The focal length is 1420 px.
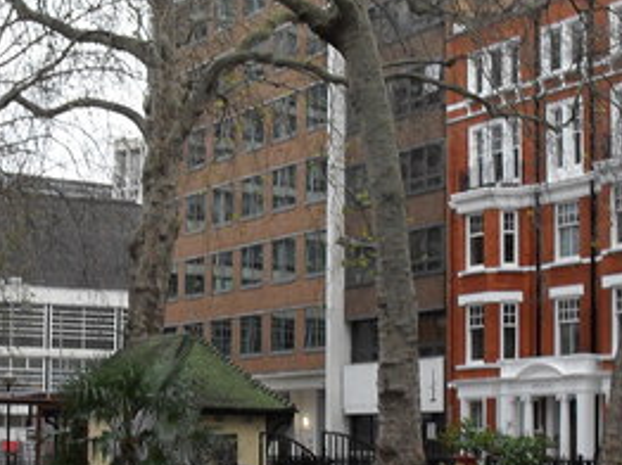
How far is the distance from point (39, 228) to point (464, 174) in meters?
20.5

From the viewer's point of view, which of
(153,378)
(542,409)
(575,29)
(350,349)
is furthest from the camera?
(350,349)

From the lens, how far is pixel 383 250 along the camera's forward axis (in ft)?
74.4

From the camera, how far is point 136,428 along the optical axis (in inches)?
814

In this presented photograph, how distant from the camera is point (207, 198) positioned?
233 ft

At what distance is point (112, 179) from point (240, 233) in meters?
33.6

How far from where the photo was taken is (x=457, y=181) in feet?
172

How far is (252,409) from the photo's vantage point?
24186 millimetres

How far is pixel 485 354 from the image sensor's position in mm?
49123

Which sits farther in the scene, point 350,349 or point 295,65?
point 350,349

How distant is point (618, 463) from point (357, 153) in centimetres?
3834

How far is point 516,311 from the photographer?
4878 cm

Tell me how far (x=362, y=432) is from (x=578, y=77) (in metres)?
33.0

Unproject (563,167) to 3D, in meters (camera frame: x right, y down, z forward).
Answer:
(8.42, -2.15, 47.75)

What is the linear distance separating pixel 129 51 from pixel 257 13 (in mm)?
34954

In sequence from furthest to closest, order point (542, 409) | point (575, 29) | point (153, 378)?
point (542, 409), point (575, 29), point (153, 378)

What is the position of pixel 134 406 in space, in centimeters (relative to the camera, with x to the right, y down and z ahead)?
(-260, 255, 2063)

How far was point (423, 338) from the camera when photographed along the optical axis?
5411cm

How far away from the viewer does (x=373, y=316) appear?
5775 cm

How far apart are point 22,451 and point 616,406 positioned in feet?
43.4

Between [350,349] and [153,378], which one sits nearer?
[153,378]

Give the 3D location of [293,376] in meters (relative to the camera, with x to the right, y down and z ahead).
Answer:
(-0.78, 6.34, 62.36)

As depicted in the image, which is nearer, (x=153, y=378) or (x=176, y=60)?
(x=153, y=378)
